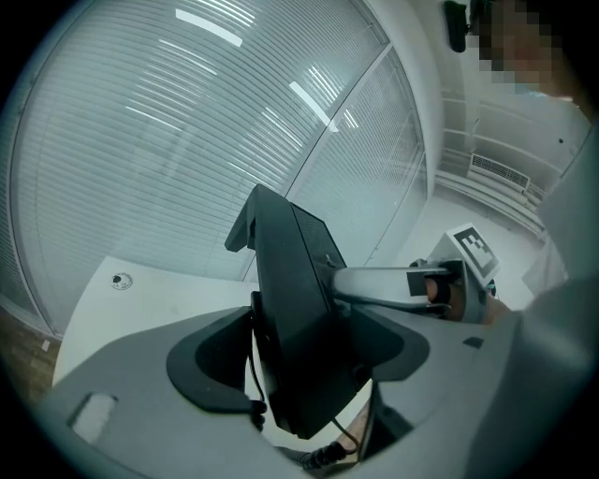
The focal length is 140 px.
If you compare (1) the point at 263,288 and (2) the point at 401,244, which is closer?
(1) the point at 263,288

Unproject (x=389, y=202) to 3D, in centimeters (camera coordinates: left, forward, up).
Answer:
(-77.1, 107.8, 31.7)

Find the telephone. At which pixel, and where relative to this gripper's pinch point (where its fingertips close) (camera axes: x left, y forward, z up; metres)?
(299, 319), offset (0.008, -0.016, -0.005)

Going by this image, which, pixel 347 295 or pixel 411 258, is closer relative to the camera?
pixel 347 295

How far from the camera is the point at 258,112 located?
1.156 feet

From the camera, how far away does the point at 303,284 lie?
11.0 centimetres

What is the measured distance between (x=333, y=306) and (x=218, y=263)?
0.543 metres

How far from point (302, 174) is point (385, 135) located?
707mm

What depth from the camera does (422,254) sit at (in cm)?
180.1

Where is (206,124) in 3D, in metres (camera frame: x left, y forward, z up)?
(0.270, 0.295, 0.331)

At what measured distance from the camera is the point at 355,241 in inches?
39.92

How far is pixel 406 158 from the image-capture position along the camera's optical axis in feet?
3.181

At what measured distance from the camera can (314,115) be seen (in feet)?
1.457

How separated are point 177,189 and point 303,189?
0.463 metres

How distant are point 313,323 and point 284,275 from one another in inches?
1.68

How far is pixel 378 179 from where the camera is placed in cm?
84.8

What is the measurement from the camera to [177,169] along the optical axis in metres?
0.309

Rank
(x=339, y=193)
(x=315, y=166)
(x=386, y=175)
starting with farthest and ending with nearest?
(x=386, y=175)
(x=339, y=193)
(x=315, y=166)

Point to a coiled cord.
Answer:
(318, 457)
